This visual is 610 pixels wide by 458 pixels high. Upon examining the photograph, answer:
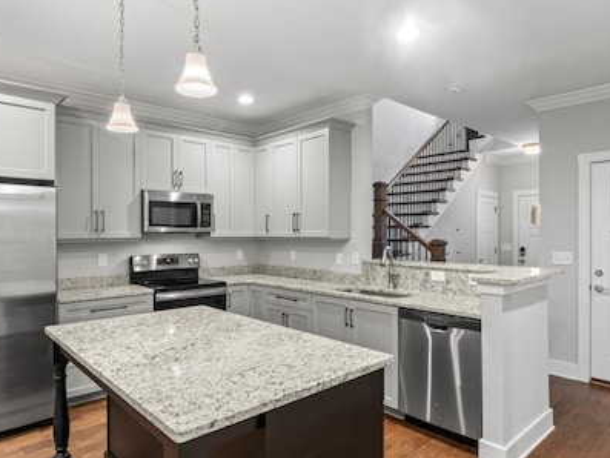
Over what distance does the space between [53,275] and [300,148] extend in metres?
2.52

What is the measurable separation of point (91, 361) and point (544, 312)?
2.86 metres

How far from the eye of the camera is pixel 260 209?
16.1 feet

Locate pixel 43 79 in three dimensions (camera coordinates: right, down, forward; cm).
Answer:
(-218, -125, 354)

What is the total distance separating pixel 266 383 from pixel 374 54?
101 inches

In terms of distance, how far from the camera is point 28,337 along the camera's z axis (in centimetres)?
301

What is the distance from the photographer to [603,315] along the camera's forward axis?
154 inches

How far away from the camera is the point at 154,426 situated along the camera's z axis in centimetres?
116

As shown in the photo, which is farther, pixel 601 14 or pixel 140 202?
pixel 140 202

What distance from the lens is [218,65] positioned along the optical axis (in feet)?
10.8

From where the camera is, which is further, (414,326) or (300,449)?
(414,326)

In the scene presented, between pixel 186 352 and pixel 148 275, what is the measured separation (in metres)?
2.86

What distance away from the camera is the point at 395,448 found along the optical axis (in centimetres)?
278

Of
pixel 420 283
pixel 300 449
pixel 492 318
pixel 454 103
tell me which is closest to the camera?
pixel 300 449

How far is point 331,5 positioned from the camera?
247 cm

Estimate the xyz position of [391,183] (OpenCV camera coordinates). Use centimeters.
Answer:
(138, -73, 696)

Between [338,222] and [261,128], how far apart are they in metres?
1.76

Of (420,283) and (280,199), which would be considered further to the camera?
(280,199)

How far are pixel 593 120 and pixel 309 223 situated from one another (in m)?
2.77

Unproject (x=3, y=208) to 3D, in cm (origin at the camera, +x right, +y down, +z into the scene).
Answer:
(-208, -14, 290)

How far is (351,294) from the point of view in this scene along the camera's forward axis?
3442 millimetres

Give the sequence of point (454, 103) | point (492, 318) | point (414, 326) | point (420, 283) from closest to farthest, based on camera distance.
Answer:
point (492, 318) < point (414, 326) < point (420, 283) < point (454, 103)

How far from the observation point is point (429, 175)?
7.45 meters
